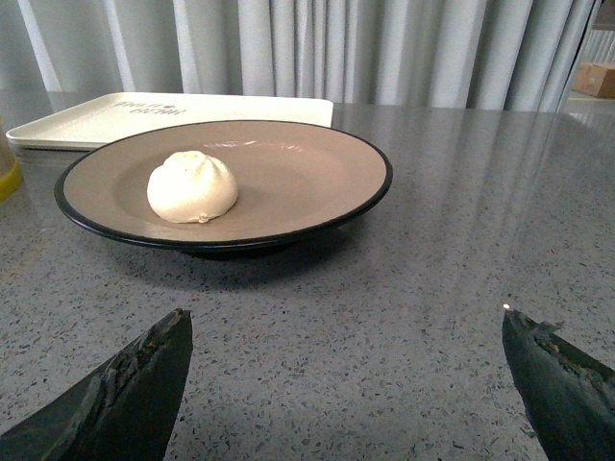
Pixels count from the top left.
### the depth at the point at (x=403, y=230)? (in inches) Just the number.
11.4

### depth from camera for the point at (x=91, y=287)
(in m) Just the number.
0.224

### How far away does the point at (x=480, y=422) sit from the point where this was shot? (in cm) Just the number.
15.3

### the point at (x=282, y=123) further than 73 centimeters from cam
nope

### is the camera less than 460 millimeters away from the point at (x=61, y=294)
yep

